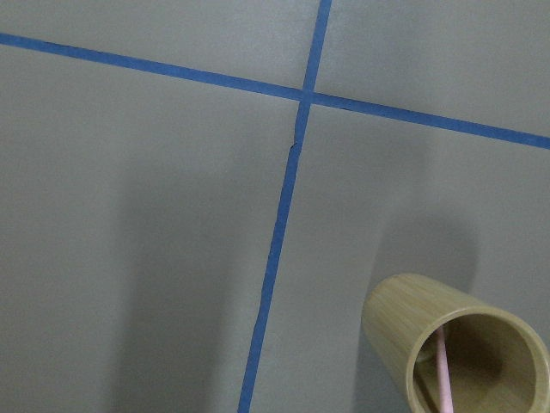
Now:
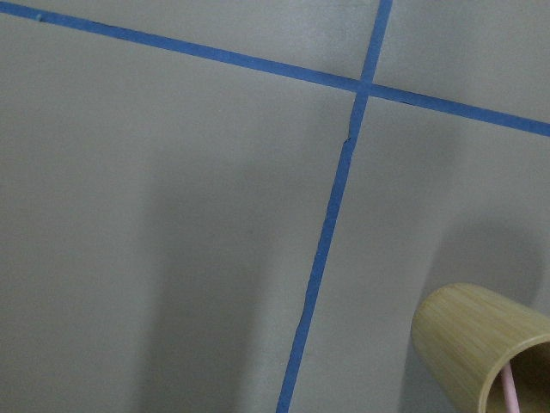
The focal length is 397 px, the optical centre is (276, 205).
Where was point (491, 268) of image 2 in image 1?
[431, 258]
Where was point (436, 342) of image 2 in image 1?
[378, 328]
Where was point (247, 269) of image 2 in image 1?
[205, 272]
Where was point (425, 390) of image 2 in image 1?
[378, 376]
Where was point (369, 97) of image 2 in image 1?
[312, 105]
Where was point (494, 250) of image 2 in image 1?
[433, 242]
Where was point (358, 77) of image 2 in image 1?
[301, 87]
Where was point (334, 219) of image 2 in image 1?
[285, 220]
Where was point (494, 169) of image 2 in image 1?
[428, 167]
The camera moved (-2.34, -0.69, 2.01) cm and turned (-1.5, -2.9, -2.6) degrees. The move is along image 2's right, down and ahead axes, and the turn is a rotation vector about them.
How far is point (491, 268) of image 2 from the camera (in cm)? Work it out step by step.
In image 1: (431, 258)
Lens distortion: small
Corrected for the turn = (431, 258) rotated by (1.5, 2.9, 2.6) degrees = (452, 256)
Shift in x = 452 − 491 = -39 px
Pixels from centre = 452 − 276 = 176 px
Depth = (focal length × move right − pixels from centre × move ahead) / shift = (397 × (-2.34) − 176 × 2.01) / (-39) = (-928.98 − 353.76) / (-39) = -1282.74 / (-39) = 32.9 cm
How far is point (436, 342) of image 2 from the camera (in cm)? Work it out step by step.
In image 1: (378, 328)
Lens distortion: small
Corrected for the turn = (378, 328) rotated by (1.5, 2.9, 2.6) degrees = (393, 323)
Shift in x = 393 − 436 = -43 px
Pixels from centre = 393 − 276 = 117 px
Depth = (focal length × move right − pixels from centre × move ahead) / shift = (397 × (-2.34) − 117 × 2.01) / (-43) = (-928.98 − 235.17) / (-43) = -1164.15 / (-43) = 27.1 cm
